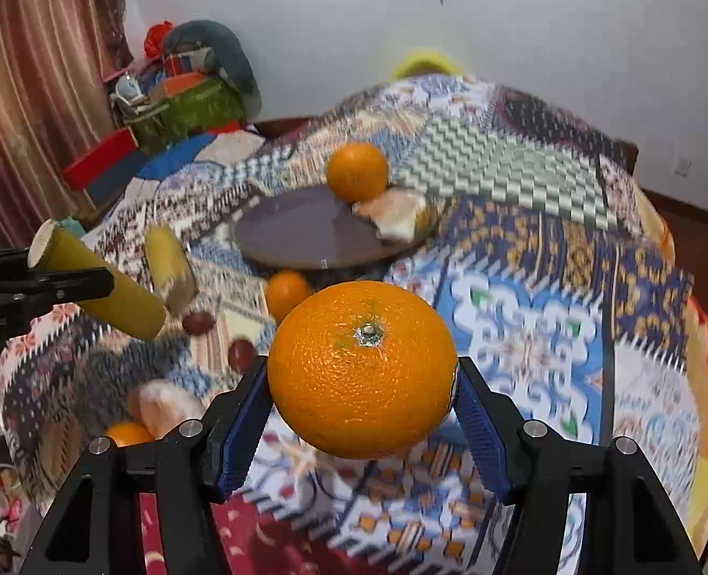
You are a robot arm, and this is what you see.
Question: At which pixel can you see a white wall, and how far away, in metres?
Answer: (557,33), 0.794 m

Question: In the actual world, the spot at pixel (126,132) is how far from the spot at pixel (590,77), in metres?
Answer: 1.756

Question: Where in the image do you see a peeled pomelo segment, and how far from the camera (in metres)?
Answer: (166,407), 0.172 m

